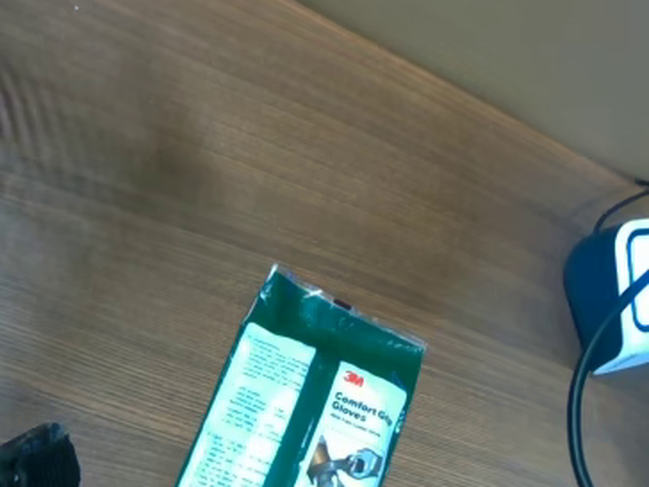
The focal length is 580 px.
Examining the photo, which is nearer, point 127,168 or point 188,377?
point 188,377

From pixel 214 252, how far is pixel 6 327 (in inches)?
5.43

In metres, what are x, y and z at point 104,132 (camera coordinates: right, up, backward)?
(-0.159, 0.080, -0.438)

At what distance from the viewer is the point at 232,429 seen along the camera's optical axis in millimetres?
386

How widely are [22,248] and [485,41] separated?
0.40 metres

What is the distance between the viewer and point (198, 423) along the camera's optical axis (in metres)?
0.39

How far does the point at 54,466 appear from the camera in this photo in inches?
3.32

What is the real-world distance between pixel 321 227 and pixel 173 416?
177 mm

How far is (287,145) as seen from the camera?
48.3 centimetres

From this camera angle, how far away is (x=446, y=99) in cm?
55.4

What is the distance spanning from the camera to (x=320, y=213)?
0.47 m

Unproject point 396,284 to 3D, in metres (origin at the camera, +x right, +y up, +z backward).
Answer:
(0.060, -0.034, -0.469)

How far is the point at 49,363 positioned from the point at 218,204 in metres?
0.16

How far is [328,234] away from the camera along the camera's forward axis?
0.47 meters

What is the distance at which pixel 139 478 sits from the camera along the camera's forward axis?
36.8 cm

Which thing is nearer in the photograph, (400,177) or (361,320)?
(361,320)

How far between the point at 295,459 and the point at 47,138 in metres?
0.28

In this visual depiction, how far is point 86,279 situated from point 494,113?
39.9 centimetres

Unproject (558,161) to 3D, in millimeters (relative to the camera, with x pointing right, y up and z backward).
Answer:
(240, 84, -573)

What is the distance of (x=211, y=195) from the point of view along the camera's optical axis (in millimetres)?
447

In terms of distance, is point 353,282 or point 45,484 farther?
point 353,282

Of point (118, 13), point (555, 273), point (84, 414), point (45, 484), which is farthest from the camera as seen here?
point (555, 273)

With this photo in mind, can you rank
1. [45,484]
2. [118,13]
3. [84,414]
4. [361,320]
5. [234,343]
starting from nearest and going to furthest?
[45,484]
[84,414]
[234,343]
[361,320]
[118,13]
